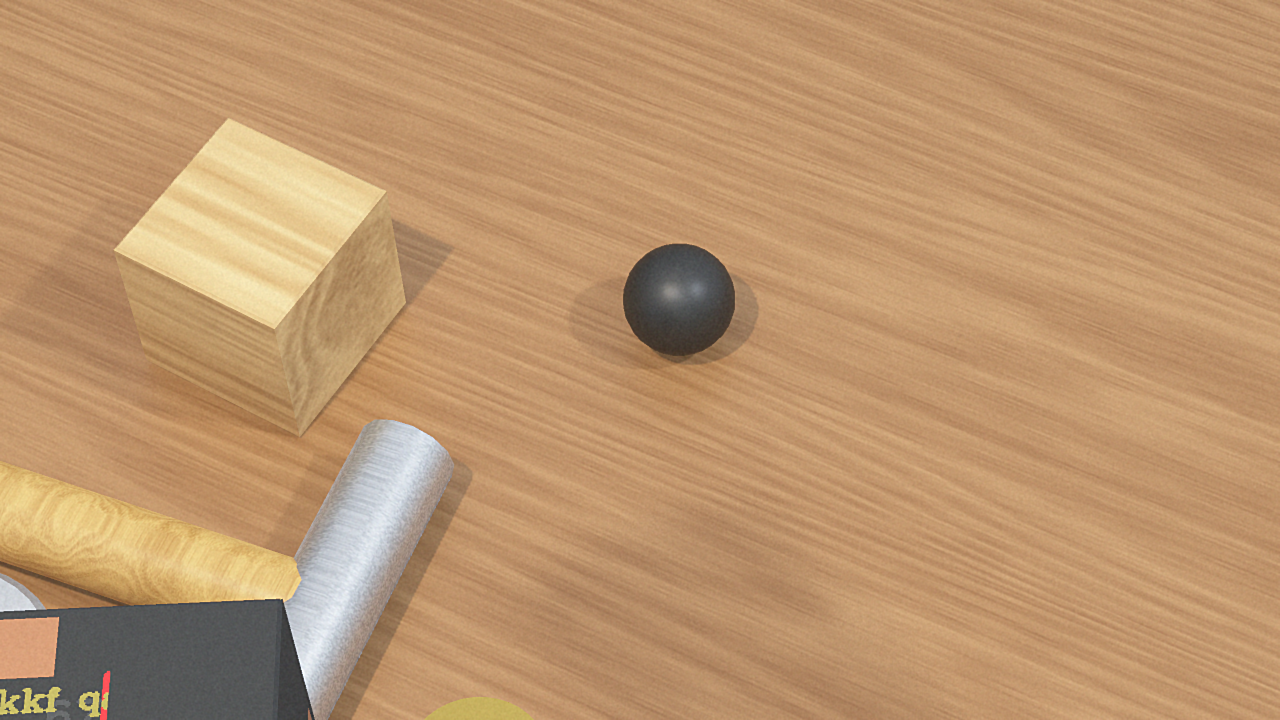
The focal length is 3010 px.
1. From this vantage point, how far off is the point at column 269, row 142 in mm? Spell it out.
eight hundred sixteen millimetres
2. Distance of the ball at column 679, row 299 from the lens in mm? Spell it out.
eight hundred eleven millimetres
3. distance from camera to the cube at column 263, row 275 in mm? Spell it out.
seven hundred ninety millimetres
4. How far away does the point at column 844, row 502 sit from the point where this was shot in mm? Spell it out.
eight hundred five millimetres
